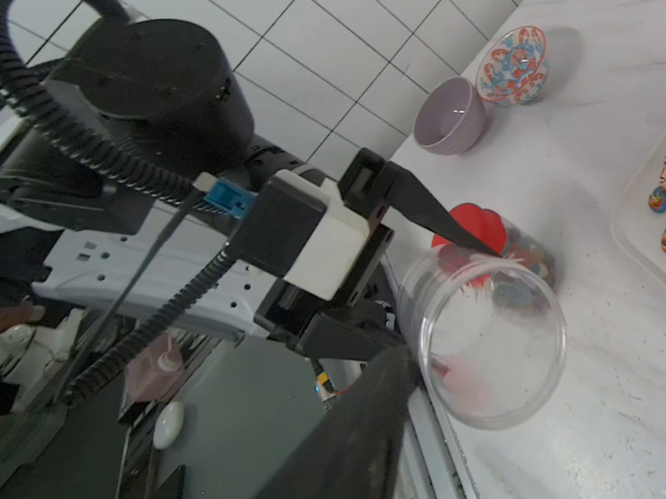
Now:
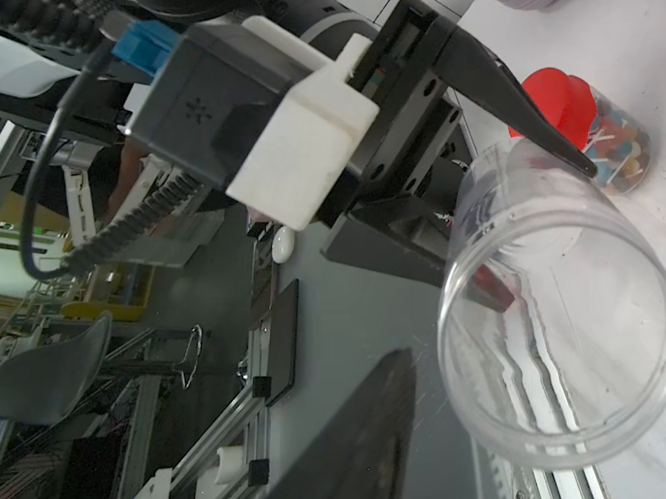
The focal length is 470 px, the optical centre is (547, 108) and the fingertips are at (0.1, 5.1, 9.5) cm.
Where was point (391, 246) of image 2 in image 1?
[356, 335]
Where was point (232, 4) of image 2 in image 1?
[224, 166]
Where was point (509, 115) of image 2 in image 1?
[442, 229]
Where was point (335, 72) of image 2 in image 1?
[338, 202]
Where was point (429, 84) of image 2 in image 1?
[380, 210]
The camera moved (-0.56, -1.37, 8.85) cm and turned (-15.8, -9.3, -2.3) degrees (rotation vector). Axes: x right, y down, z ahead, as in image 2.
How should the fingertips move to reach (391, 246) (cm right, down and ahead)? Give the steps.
Same point in image 1: (356, 335)
Lens distortion: small, but non-square pixels can throw off triangulation
Depth ≈ 19.1 cm
Right of the camera ≈ -6.4 cm
Down from the camera ≈ 5.2 cm
From the fingertips = (right, down, depth) - fingertips = (-6.4, 5.2, 19.1) - (0.1, 5.1, 9.5) = (-6.5, 0.1, 9.6) cm
Between the fingers? no
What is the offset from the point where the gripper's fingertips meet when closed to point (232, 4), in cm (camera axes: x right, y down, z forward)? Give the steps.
Same point in image 1: (224, 166)
Lens distortion: small
Corrected for the turn = (224, 166) rotated by (15.8, 9.3, 2.3) degrees = (325, 25)
Disparity in x = 325 - 232 = 93 px
Pixels from centre = 325 - 547 = -222 px
Depth = (focal length · move right - pixels from centre · move ahead) / disparity = (470 · (-0.56) - (-222) · 8.85) / 93 = (-263.2 - (-1964.7)) / 93 = 1701.5 / 93 = 18.3 cm
Right of the camera ≈ -12.3 cm
Down from the camera ≈ -3.8 cm
From the fingertips = (right, down, depth) - fingertips = (-12.3, -3.8, 18.3) - (0.1, 5.1, 9.5) = (-12.4, -8.9, 8.8) cm
Between the fingers? no
